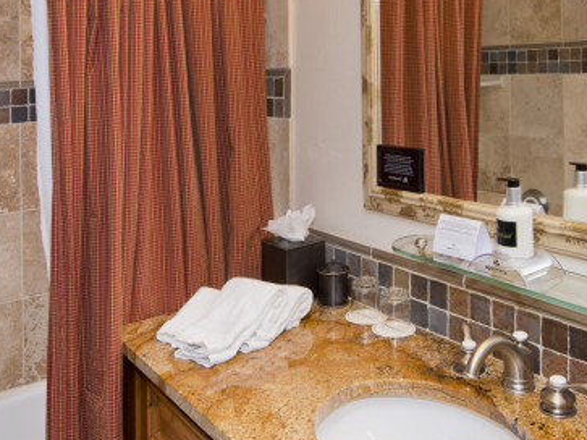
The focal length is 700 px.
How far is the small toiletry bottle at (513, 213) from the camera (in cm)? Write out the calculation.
Opposite edges: (516, 177), (515, 259)
True size ≈ 15.1 cm
Apparent size = sqrt((516 - 515)^2 + (259 - 177)^2) = 82 px
Distance = focal length * true size / apparent size = 700 * 15.1 / 82 = 128.9 cm
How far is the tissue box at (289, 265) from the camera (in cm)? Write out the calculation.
Opposite edges: (260, 262), (326, 262)
True size ≈ 16.7 cm
Apparent size = 326 - 260 = 66 px
Distance = focal length * true size / apparent size = 700 * 16.7 / 66 = 177.1 cm
